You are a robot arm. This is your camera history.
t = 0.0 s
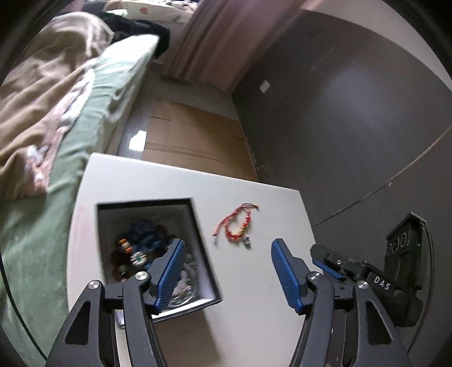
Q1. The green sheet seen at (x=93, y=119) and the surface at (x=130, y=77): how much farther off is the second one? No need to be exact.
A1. The surface at (x=130, y=77) is farther by 0.16 metres.

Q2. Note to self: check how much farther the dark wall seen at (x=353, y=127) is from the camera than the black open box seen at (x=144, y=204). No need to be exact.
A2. That's about 0.39 metres.

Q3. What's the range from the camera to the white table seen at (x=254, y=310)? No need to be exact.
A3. Looks like 0.21 metres.

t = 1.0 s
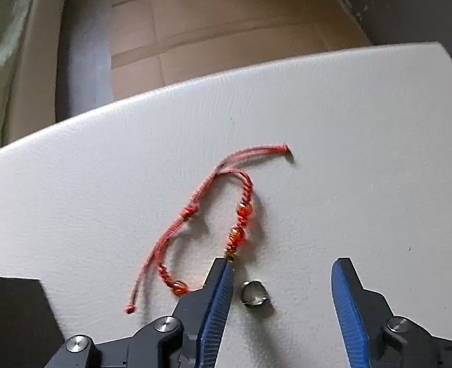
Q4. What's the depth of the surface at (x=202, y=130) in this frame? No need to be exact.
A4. 0.16 metres.

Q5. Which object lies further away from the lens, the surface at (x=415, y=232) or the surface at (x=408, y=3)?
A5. The surface at (x=408, y=3) is more distant.

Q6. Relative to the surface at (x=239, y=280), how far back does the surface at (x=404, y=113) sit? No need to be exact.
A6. Depth difference is 0.02 metres.

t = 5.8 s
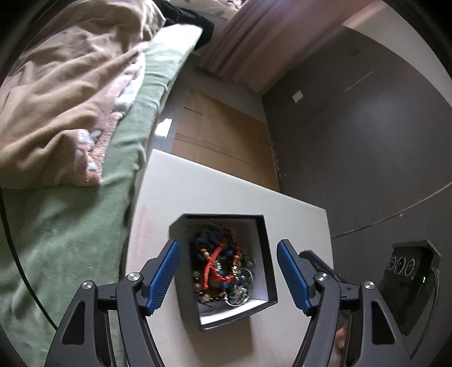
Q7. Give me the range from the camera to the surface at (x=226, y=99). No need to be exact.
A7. Somewhere near 1.18 metres.

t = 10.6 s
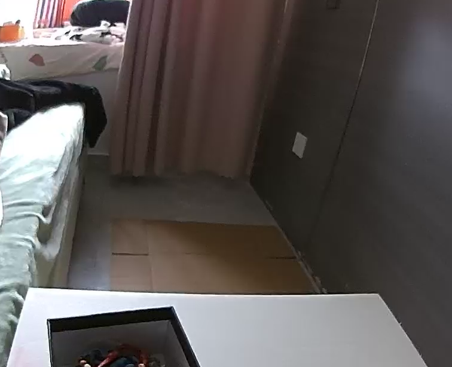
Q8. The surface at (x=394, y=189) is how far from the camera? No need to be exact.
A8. Roughly 0.92 metres.

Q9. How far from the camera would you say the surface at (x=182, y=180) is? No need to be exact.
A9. 1.82 metres or so.

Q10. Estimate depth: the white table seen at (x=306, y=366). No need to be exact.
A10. 0.32 metres from the camera.

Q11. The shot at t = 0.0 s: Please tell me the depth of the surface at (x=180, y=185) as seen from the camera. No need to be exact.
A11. I'd say 0.26 metres.

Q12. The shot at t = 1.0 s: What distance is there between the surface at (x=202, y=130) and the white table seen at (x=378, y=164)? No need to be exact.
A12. Just about 0.10 metres.

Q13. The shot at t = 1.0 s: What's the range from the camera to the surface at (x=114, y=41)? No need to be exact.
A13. Its depth is about 0.74 metres.

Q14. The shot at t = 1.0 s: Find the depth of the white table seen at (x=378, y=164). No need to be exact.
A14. 0.15 metres from the camera.

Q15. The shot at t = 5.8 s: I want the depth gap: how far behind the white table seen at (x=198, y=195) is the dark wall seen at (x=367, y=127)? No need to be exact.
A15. 0.36 metres.

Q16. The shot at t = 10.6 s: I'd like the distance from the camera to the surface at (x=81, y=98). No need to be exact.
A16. 1.20 metres.

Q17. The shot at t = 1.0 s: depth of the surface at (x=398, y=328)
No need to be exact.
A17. Estimated at 0.07 metres.

